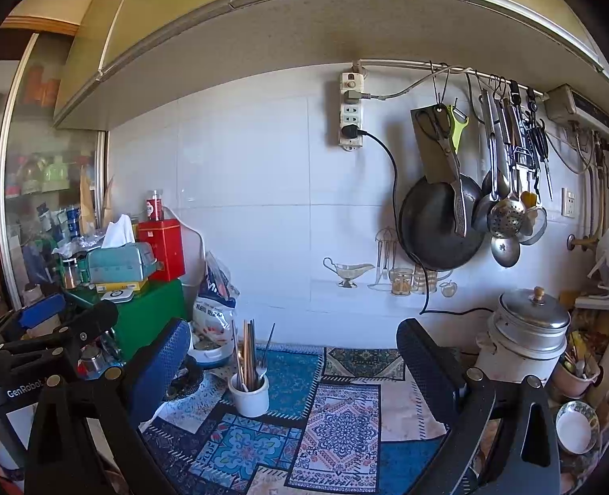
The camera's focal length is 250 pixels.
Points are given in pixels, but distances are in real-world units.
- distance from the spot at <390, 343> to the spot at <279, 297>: 35 cm.
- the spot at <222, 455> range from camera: 35 cm.
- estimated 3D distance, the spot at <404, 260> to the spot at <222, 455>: 62 cm.
